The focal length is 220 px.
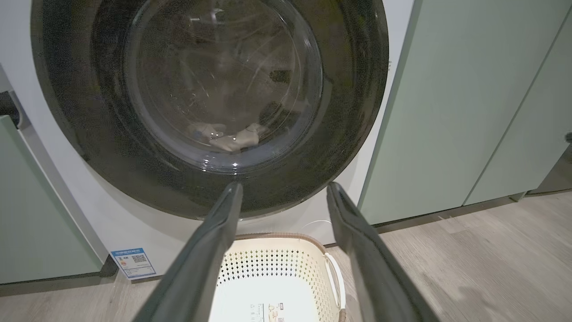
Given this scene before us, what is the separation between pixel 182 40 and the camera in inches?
12.73

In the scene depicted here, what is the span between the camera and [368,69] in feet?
1.07

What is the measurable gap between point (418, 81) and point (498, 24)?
7.68 inches

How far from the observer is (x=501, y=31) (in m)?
0.40

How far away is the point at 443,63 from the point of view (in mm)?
405

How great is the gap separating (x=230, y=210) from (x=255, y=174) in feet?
1.11

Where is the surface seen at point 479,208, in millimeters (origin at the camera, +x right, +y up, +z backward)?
(778, -206, -834)

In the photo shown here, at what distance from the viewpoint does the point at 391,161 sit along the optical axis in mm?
514

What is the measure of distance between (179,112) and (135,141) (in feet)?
0.28

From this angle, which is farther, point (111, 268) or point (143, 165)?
point (111, 268)

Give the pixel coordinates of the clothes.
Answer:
(228, 138)

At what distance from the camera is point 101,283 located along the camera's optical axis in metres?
0.57

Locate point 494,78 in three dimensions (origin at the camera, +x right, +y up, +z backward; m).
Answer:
(0.469, 0.175, -0.460)

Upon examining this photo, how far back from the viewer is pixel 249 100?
40.5 cm

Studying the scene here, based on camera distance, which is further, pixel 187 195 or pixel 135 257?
pixel 135 257

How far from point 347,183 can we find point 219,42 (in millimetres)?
392

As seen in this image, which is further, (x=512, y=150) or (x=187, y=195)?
(x=512, y=150)

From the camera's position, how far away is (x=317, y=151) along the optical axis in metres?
0.41
